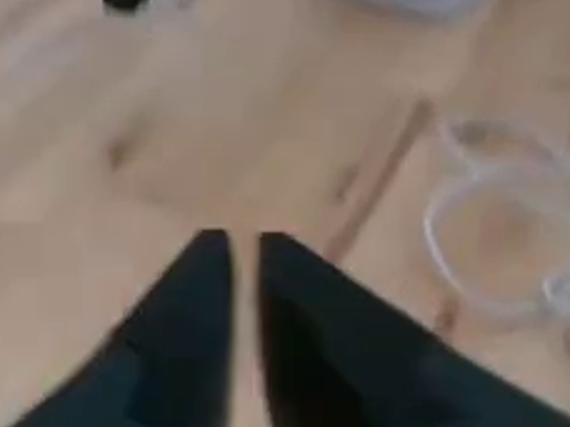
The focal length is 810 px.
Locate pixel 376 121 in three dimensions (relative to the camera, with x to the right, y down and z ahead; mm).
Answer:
(47, -50, 443)

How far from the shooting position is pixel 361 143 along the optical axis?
43.0 cm

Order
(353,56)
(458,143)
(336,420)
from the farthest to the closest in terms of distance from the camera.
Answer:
(353,56), (458,143), (336,420)

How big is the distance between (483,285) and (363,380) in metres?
0.302

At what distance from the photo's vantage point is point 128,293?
36.1 centimetres

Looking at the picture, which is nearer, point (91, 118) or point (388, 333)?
point (388, 333)

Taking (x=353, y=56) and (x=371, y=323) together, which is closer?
(x=371, y=323)

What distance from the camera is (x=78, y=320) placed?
35.0cm

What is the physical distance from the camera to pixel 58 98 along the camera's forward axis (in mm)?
467

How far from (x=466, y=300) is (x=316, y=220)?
0.252 ft

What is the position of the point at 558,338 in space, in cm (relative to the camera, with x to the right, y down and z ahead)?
(10.6, 4.8, 34.4)

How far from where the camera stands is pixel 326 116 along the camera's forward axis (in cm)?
44.8

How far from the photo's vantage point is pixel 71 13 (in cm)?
53.7

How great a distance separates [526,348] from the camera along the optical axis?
34.0 centimetres

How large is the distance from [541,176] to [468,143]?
0.039 m

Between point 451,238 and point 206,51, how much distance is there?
7.93 inches

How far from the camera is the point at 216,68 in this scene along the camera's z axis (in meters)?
0.483

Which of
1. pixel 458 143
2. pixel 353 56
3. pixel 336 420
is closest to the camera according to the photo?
pixel 336 420

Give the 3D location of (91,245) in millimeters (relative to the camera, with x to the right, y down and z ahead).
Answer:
(-93, 16, 381)

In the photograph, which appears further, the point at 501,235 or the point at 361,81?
the point at 361,81

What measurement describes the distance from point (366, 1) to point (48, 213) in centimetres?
25.7

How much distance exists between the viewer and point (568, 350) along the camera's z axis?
0.339 meters

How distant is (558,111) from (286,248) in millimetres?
375
